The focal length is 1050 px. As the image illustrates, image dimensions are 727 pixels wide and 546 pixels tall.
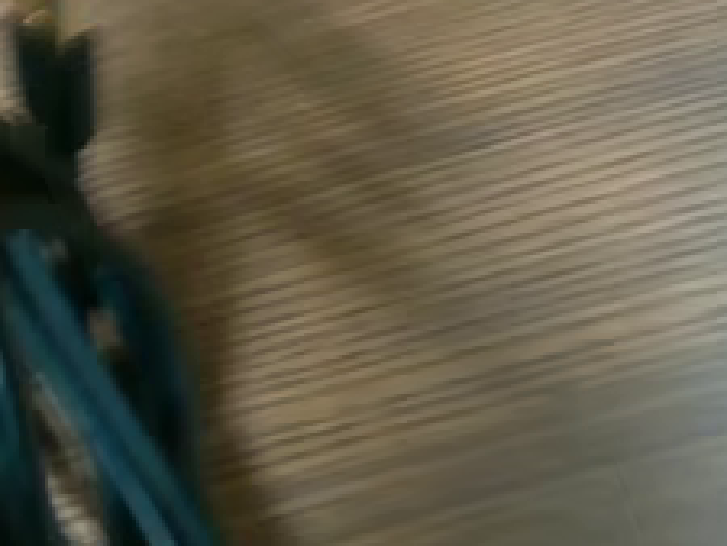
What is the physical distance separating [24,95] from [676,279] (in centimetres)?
13.5

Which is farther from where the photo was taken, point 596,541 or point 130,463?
point 596,541

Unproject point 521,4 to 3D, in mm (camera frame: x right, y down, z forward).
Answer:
(32, -54, 215)

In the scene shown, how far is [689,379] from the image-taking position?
217 millimetres

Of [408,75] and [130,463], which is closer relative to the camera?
[130,463]

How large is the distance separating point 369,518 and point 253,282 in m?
0.05

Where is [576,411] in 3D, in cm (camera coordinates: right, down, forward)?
(4.3, 2.8, 21.3)

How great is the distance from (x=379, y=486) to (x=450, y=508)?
0.59 inches

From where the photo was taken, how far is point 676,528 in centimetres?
21.5

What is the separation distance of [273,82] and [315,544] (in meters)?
0.09

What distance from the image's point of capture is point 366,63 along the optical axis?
0.21 m

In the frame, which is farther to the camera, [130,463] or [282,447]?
[282,447]

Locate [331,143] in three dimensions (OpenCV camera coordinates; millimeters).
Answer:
(-7, -26, 209)

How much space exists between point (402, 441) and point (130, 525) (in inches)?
2.26

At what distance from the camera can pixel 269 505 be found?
0.672ft

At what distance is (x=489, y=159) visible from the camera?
0.699 feet

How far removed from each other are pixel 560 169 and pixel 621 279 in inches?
1.00

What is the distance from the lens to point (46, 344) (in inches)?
6.39

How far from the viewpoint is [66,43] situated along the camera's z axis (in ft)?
0.66

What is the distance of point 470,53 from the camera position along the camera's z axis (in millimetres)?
213

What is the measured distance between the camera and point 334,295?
0.683ft
